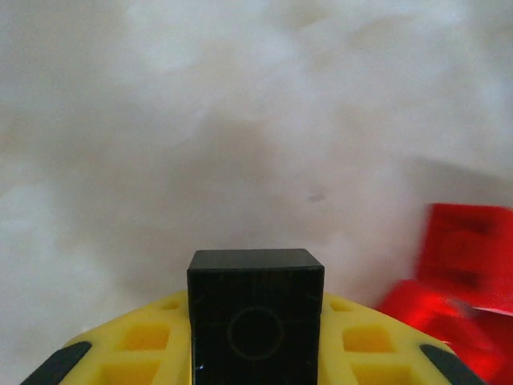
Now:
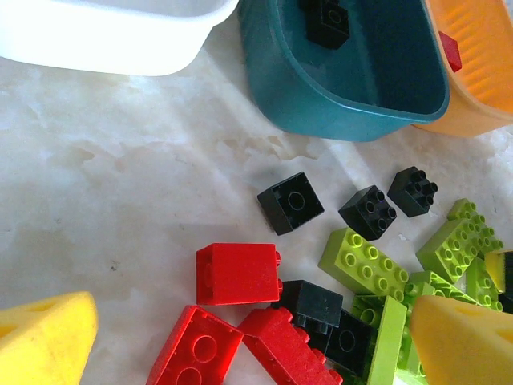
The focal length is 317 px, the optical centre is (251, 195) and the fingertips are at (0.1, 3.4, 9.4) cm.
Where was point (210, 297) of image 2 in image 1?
[458, 286]
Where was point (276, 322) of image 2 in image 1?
out of view
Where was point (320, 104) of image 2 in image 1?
out of view
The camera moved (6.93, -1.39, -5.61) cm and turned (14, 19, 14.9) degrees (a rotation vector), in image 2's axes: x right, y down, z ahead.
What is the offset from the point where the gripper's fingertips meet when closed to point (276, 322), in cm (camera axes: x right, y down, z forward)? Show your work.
Same point in image 1: out of view, so can't triangulate
Depth by eye: about 17.0 cm
Right of the camera = (x - centre x) * depth / focal length = (276 - 251) * 17.0 / 317 = 1.3 cm
Down from the camera = (y - centre y) * depth / focal length = (322 - 195) * 17.0 / 317 = 6.8 cm
Offset = (right, down, depth) - fingertips = (1.3, 6.8, 17.0) - (0.1, 3.4, 9.4) = (1.2, 3.4, 7.6) cm
Between the fingers? no
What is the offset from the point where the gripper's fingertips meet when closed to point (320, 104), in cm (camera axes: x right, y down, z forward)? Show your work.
Same point in image 1: out of view, so can't triangulate
Depth by eye: about 19.7 cm
Right of the camera = (x - centre x) * depth / focal length = (320 - 251) * 19.7 / 317 = 4.3 cm
Down from the camera = (y - centre y) * depth / focal length = (104 - 195) * 19.7 / 317 = -5.7 cm
Offset = (right, down, depth) - fingertips = (4.3, -5.7, 19.7) - (0.1, 3.4, 9.4) = (4.2, -9.1, 10.3) cm
Between the fingers? no
